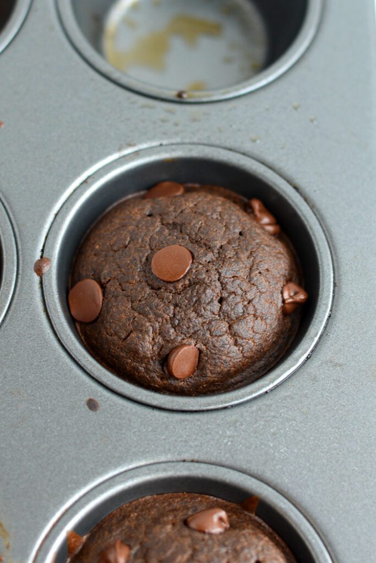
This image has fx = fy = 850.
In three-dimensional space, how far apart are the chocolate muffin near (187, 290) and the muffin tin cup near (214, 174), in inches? 1.7 in
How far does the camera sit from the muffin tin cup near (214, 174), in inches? 9.5 in
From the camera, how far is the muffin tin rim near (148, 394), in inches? 8.2 in
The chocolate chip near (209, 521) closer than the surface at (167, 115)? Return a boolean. true
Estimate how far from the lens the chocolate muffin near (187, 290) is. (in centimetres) 21.5 cm
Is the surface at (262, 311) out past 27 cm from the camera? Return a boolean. false
